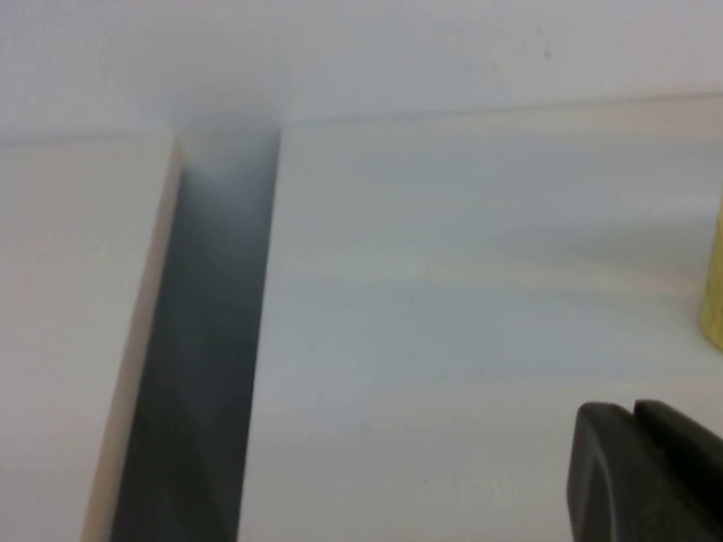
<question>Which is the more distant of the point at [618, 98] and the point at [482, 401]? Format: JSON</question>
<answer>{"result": "point at [618, 98]"}</answer>
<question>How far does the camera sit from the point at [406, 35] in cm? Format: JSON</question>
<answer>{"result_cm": 58.6}</answer>
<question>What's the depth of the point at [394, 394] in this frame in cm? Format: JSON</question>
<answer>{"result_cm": 34.5}</answer>
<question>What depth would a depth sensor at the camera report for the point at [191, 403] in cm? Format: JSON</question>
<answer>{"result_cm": 84.1}</answer>
